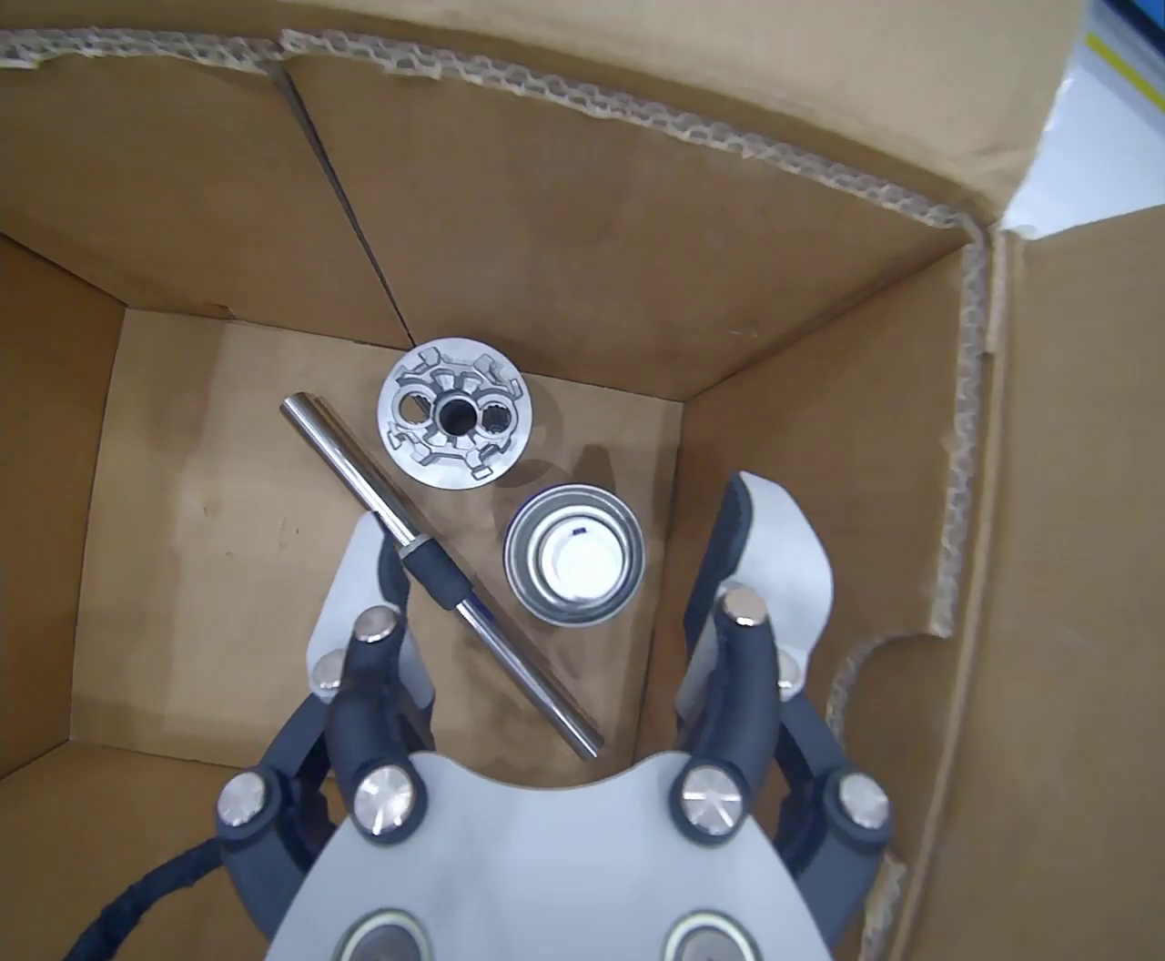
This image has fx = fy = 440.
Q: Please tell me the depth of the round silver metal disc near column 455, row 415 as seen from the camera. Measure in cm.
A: Roughly 17.1 cm from the viewpoint.
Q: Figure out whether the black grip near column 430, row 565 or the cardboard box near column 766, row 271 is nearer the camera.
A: The cardboard box.
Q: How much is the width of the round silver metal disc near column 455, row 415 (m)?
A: Somewhere near 0.059 m.
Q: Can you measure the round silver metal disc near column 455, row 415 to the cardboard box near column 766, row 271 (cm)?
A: Roughly 11.7 cm in a straight line.
